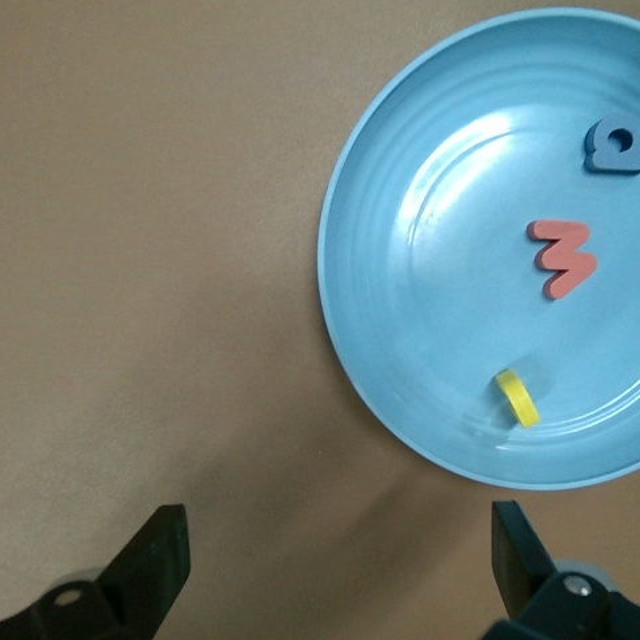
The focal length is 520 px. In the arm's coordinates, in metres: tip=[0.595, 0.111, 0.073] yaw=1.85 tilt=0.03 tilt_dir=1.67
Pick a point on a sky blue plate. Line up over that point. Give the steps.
Sky blue plate: at (466, 152)
Going straight down, the gripper lands at: (345, 429)
Error right in the image ≈ 0.055 m
Error up in the image ≈ 0.126 m
Image right, in the arm's axes = (cos(yaw), sin(yaw)) = (cos(1.85), sin(1.85)) = (-0.276, 0.961)
Image up, in the arm's axes = (-sin(yaw), cos(yaw)) = (-0.961, -0.276)
Move = error right × image right + error up × image up = 0.055 × (-0.276, 0.961) + 0.126 × (-0.961, -0.276) = (-0.136, 0.018) m
Target = tip + move = (0.595, 0.111) + (-0.136, 0.018) = (0.459, 0.129) m
Distance to move = √((-0.136)² + 0.018²) = 0.137 m
Lined up to begin with (within 0.02 m)? 0.137 ≥ 0.02, so no
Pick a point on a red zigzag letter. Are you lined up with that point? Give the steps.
Red zigzag letter: at (560, 256)
Going straight down, the gripper lands at: (345, 429)
Error right in the image ≈ 0.096 m
Error up in the image ≈ 0.080 m
Image right, in the arm's axes = (cos(yaw), sin(yaw)) = (cos(1.85), sin(1.85)) = (-0.276, 0.961)
Image up, in the arm's axes = (-sin(yaw), cos(yaw)) = (-0.961, -0.276)
Move = error right × image right + error up × image up = 0.096 × (-0.276, 0.961) + 0.080 × (-0.961, -0.276) = (-0.103, 0.070) m
Target = tip + move = (0.595, 0.111) + (-0.103, 0.070) = (0.492, 0.181) m
Distance to move = √((-0.103)² + 0.070²) = 0.125 m
Lined up (within 0.02 m)? 0.125 ≥ 0.02, so no
